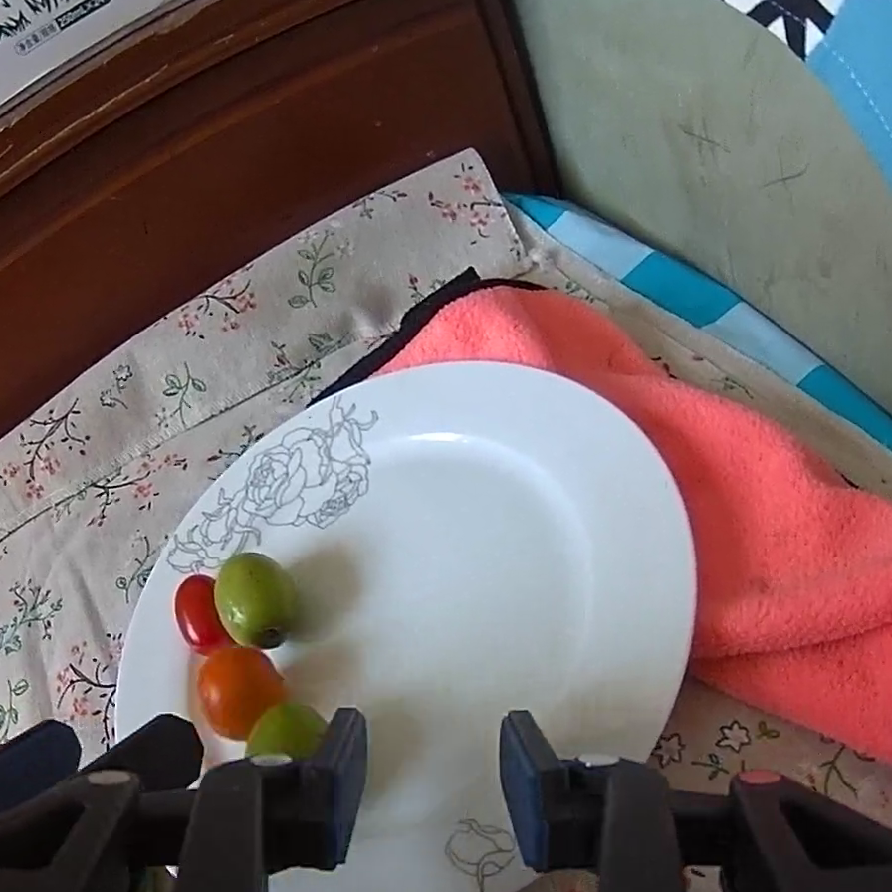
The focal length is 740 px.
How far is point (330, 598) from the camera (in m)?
0.25
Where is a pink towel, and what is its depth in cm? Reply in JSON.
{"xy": [836, 618], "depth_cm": 16.6}
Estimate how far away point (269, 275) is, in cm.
35.1
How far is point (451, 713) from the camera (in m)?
0.21
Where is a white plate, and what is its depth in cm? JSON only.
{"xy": [483, 537], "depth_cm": 23.8}
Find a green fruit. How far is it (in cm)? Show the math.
Pixel: (256, 595)
Endpoints: (255, 553), (255, 646)
Size in pixels = 646 - 553 = 93 px
Physical size ≈ 3.1 cm
Depth = focal length × physical size / size in pixels = 740 × 3.1 / 93 = 24.7 cm
